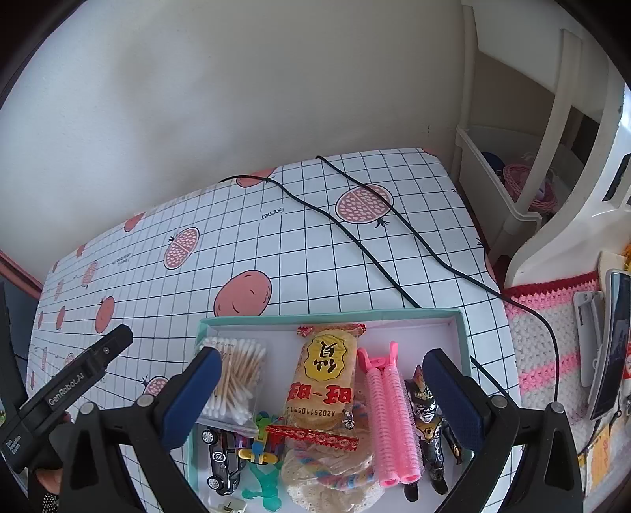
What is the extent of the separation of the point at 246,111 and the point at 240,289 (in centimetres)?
28.9

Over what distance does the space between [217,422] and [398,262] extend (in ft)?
0.694

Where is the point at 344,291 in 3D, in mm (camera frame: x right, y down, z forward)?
(23, 12, 227)

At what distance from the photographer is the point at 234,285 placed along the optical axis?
255 millimetres

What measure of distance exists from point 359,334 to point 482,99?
40.2 centimetres

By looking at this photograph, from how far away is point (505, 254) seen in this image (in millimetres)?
269

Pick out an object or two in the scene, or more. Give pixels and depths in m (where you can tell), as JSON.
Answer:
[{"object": "phone", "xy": [615, 343]}, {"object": "teal-rimmed box", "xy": [394, 313], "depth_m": 0.178}, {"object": "black toy car", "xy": [221, 458], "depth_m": 0.143}, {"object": "yellow snack packet", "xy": [325, 375], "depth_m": 0.148}, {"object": "pink-and-white knitted mat", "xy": [549, 355]}]

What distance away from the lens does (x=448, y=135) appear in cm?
33.6

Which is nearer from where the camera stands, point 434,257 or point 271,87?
point 434,257

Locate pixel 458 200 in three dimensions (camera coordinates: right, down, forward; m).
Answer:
(0.167, -0.094, 0.248)

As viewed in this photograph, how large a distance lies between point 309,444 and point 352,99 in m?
0.427

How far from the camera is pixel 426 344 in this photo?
7.22 inches

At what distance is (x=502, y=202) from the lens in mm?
236

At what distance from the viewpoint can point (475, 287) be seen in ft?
0.656

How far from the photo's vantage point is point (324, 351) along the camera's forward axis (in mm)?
165

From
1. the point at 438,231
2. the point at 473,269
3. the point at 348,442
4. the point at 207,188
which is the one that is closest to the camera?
the point at 348,442

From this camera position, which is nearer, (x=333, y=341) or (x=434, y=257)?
(x=333, y=341)

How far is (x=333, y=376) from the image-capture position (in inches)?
5.74
